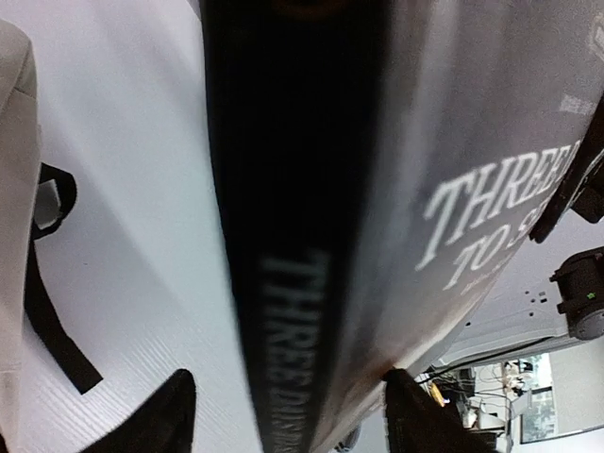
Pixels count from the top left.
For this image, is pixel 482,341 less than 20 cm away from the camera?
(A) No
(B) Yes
A
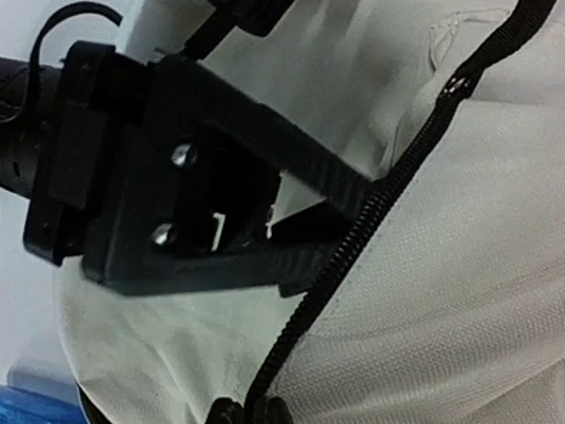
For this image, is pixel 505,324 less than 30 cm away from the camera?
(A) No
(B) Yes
B
